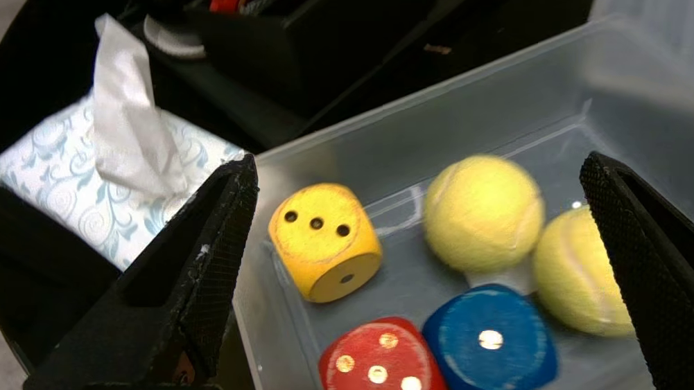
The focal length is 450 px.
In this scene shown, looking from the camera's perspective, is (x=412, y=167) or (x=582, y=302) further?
(x=412, y=167)

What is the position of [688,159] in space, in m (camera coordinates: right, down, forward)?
(0.218, -0.022, 0.274)

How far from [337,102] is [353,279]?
0.478ft

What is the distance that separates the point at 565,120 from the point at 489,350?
0.671 ft

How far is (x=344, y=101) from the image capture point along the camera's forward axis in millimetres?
363

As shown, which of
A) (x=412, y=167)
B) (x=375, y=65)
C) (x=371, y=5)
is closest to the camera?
(x=412, y=167)

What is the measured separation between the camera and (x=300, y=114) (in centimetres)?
36.2

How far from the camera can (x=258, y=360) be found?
0.228 meters

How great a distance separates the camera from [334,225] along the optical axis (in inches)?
10.61

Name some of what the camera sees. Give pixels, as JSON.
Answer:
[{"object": "clear box", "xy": [494, 77]}]

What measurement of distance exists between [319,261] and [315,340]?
0.195 ft

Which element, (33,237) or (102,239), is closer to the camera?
(102,239)

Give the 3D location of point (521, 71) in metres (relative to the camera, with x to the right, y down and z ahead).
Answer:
(0.113, -0.080, 0.286)

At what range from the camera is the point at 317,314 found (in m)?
0.297

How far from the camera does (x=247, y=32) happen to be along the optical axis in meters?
0.336

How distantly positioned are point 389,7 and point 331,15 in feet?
0.230

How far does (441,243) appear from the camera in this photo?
0.275 m

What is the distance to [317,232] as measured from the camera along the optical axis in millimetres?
269
